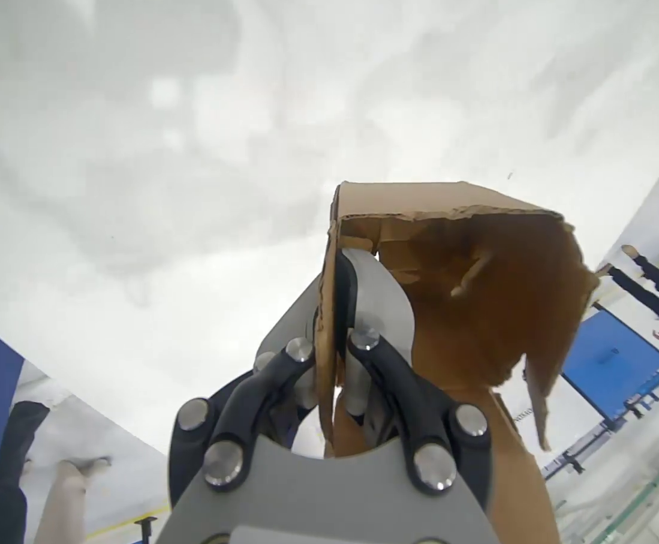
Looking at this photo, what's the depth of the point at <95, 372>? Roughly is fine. Measured from the camera, the point at <95, 372> is 270 mm away.
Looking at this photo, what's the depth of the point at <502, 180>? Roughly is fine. Measured from the camera, the point at <502, 180> is 327 mm away.
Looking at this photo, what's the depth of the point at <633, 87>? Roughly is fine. Measured from the camera, the point at <633, 87> is 309 mm away.
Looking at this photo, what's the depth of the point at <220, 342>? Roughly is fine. Measured from the camera, the point at <220, 342> is 317 mm away.
